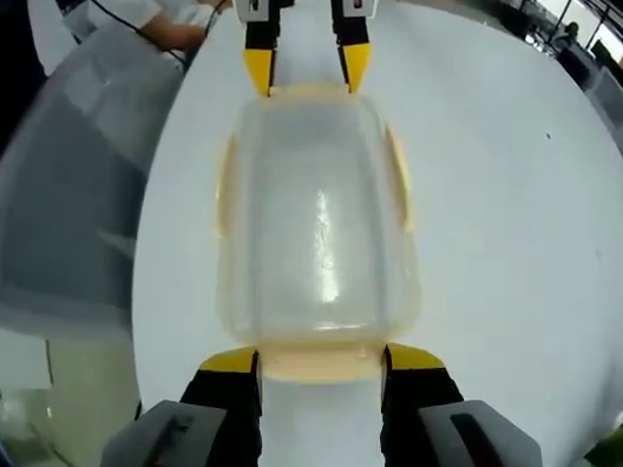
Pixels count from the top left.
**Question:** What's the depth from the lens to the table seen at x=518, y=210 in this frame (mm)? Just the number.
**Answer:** 214

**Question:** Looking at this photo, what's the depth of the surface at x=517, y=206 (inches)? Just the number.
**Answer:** 8.5

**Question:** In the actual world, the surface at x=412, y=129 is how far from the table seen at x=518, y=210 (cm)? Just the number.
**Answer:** 15.9

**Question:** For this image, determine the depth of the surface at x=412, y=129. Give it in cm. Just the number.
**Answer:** 25.0

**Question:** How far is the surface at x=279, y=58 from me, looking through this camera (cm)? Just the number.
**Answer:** 30.3

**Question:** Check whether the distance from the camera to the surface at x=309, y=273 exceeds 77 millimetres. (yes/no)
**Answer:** yes

